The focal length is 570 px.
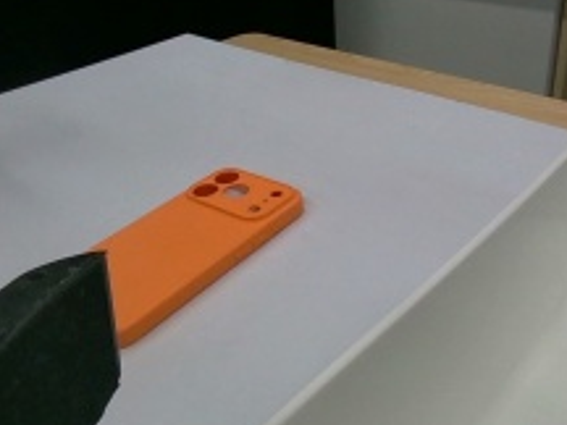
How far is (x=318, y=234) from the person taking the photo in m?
0.335

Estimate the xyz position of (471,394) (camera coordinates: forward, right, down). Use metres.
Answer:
(0.198, 0.068, 0.066)

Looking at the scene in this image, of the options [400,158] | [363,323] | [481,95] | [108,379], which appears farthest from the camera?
[481,95]

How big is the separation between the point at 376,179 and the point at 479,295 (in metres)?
0.214

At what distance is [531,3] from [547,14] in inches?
1.87

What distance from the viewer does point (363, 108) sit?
48.1 cm

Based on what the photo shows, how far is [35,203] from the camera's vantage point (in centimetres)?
41.1

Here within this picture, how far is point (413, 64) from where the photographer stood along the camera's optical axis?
1.691 metres

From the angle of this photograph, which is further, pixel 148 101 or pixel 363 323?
pixel 148 101

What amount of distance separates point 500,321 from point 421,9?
1.545m

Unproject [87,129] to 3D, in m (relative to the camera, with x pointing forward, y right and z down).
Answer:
(0.511, -0.167, -0.071)

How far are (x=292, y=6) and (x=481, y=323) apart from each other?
4.982 ft

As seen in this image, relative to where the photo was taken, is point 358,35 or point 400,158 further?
point 358,35

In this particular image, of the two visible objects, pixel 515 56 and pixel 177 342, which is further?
pixel 515 56

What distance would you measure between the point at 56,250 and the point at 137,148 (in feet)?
0.442

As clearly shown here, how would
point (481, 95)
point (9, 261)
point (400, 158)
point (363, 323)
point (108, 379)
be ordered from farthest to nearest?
1. point (481, 95)
2. point (400, 158)
3. point (9, 261)
4. point (363, 323)
5. point (108, 379)

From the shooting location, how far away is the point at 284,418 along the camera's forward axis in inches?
4.65

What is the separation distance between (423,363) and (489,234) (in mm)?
43

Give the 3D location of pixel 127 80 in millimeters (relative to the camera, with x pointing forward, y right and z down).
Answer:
(614, -160, -137)

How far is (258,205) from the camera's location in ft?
1.137

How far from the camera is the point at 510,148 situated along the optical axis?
0.394 metres

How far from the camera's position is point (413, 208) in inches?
13.64

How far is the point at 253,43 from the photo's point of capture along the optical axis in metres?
0.732
